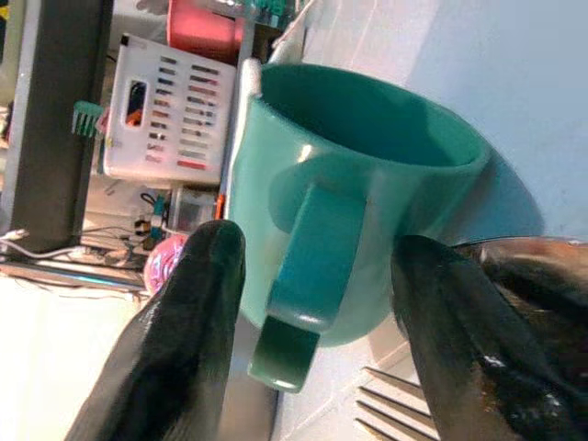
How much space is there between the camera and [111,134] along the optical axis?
0.59 m

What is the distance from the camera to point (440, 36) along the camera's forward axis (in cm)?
15.6

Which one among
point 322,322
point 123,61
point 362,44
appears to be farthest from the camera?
point 123,61

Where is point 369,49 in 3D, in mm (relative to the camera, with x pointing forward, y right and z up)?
(245, 49, 113)

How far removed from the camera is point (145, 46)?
600 millimetres

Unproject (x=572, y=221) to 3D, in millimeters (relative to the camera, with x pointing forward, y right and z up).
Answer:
(85, 64, 0)

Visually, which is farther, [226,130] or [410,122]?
[226,130]

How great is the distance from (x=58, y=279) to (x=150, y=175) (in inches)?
9.14

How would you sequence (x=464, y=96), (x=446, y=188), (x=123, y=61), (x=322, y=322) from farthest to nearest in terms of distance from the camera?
(x=123, y=61), (x=464, y=96), (x=446, y=188), (x=322, y=322)

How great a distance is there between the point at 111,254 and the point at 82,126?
0.28m

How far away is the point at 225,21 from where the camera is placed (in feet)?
2.09

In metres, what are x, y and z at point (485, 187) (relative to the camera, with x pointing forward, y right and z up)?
(0.116, 0.060, 0.010)

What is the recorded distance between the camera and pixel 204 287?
71 millimetres

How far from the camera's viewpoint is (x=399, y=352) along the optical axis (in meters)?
0.14

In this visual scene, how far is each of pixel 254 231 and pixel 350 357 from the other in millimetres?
118

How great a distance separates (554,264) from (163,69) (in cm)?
64.6

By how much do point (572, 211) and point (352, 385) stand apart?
0.468 feet

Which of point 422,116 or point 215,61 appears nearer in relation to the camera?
point 422,116

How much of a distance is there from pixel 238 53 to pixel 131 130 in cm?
24.3

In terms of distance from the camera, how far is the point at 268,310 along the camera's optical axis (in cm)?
8.3

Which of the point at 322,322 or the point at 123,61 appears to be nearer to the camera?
the point at 322,322

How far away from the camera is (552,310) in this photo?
78 mm

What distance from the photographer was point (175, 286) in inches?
2.78
